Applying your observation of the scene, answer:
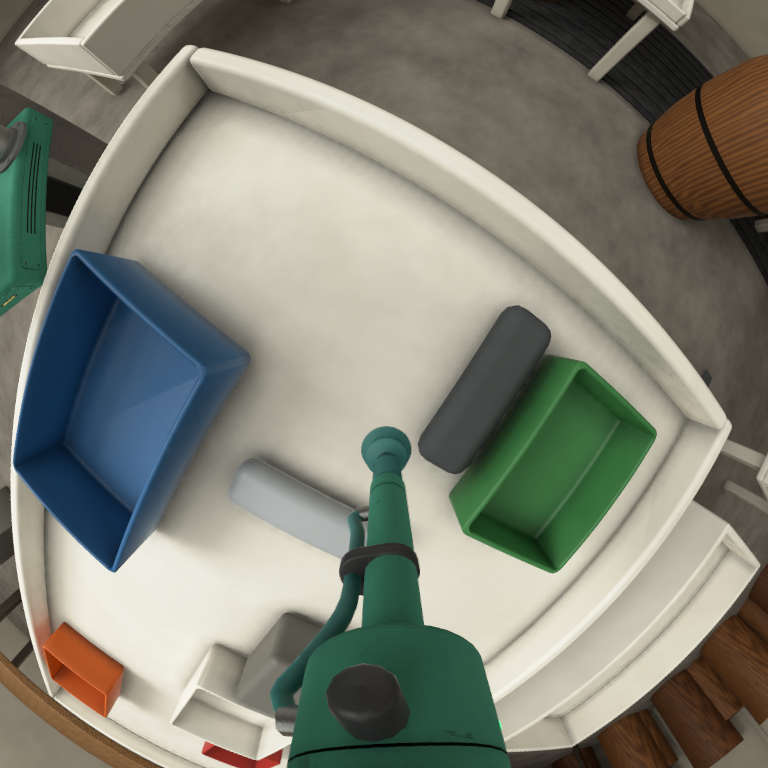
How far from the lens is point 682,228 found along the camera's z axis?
1.134 metres

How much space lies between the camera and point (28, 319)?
1.117m

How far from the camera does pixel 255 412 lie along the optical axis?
0.435m

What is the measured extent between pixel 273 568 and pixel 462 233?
0.552m

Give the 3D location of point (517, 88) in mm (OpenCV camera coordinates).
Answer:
(554, -1226, 1024)

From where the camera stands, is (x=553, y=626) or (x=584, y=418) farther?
(x=553, y=626)

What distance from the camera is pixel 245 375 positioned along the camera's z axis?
1.400 feet

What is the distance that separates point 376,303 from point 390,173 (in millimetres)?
170

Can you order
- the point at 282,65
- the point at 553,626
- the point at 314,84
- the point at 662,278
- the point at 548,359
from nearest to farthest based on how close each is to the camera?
1. the point at 314,84
2. the point at 548,359
3. the point at 553,626
4. the point at 282,65
5. the point at 662,278

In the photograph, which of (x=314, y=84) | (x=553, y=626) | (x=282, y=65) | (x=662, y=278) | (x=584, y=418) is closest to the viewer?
(x=314, y=84)

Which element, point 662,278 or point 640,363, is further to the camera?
point 662,278

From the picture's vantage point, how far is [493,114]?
1.050 m

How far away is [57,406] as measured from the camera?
37.4 centimetres

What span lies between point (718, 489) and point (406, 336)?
2.359 m

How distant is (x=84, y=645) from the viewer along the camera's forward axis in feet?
1.677

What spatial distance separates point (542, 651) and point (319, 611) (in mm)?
400

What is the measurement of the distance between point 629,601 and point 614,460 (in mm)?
915

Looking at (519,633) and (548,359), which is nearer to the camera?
(548,359)

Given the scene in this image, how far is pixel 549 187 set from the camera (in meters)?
1.109

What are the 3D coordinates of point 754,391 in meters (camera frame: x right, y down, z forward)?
(2.270, 0.046, 1.297)

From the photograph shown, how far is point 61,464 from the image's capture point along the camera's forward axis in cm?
39.6

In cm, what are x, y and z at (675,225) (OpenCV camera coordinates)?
(136.6, -74.3, 113.2)

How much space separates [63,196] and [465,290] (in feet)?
2.973
